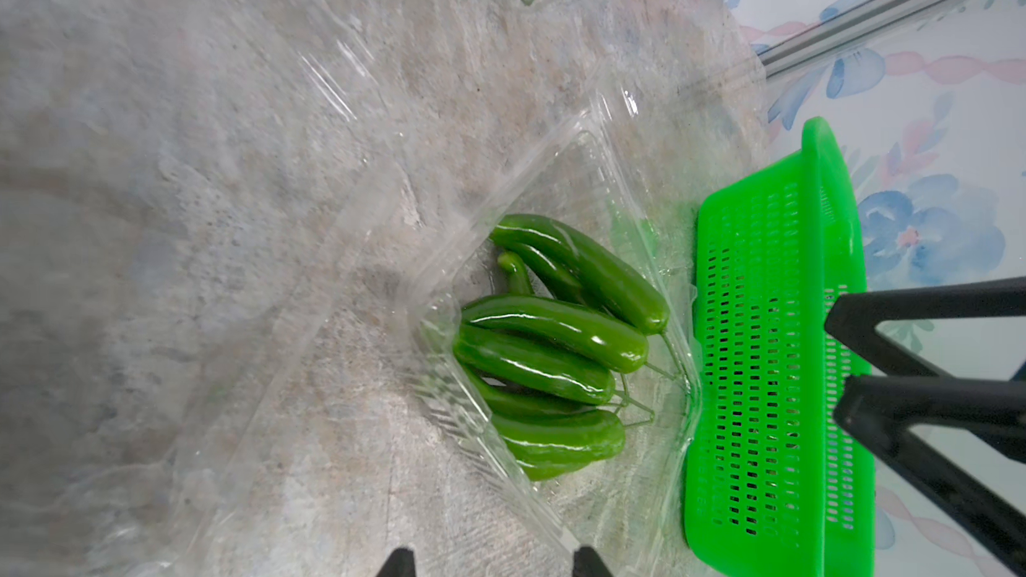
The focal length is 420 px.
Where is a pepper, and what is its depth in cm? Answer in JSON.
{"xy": [564, 324], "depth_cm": 18.1}
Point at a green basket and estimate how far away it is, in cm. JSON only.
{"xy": [778, 476], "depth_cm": 27.6}
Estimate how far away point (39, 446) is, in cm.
10.1
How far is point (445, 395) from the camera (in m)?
0.182
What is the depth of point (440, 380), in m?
0.178
